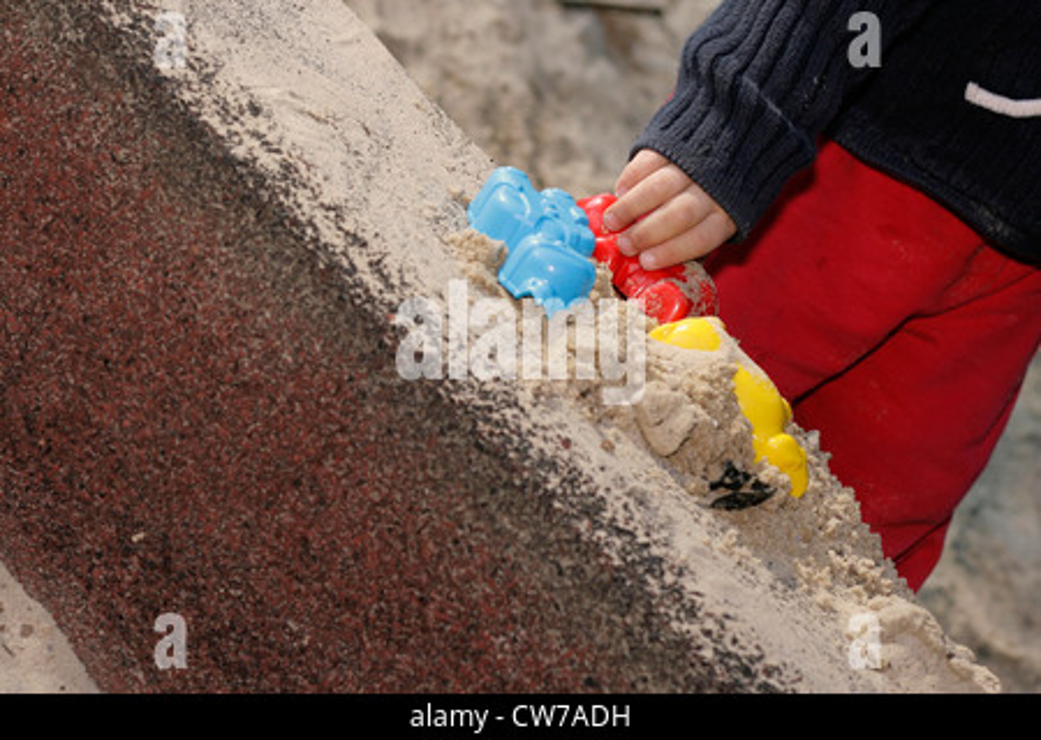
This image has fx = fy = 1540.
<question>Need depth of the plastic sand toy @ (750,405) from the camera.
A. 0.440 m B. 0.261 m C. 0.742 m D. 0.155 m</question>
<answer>C</answer>
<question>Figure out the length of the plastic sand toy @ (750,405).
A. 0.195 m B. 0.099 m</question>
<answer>B</answer>
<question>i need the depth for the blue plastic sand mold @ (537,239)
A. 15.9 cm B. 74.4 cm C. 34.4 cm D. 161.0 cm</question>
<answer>B</answer>
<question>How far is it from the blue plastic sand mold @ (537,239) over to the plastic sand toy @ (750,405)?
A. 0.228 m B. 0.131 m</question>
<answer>B</answer>
